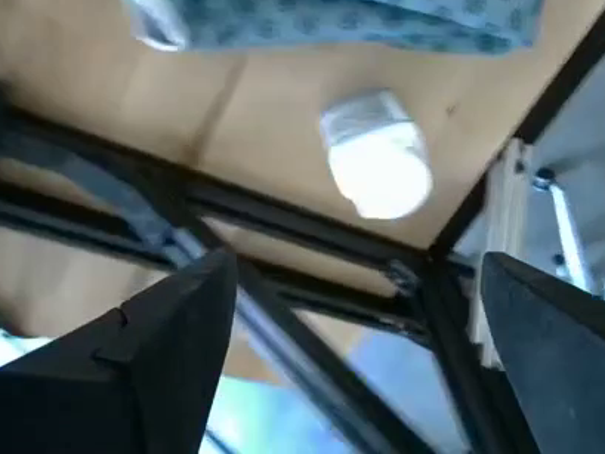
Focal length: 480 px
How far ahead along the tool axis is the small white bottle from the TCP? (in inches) 5 in
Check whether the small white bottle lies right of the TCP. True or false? true
